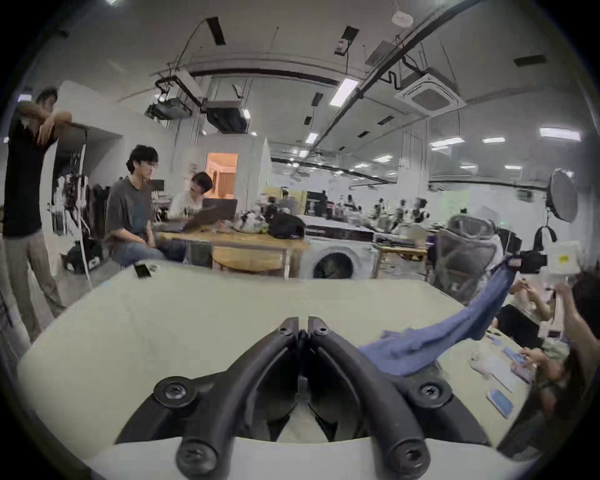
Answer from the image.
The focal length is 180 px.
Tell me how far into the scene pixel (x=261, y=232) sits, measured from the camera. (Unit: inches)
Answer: 48.6
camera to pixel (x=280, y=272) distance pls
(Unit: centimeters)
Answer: 134.4
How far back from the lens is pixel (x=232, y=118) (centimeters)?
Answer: 410.2
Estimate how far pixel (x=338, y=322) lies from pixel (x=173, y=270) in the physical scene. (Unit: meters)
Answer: 0.885
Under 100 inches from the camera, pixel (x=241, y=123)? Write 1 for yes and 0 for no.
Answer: 0
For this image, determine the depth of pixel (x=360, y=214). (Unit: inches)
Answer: 57.3
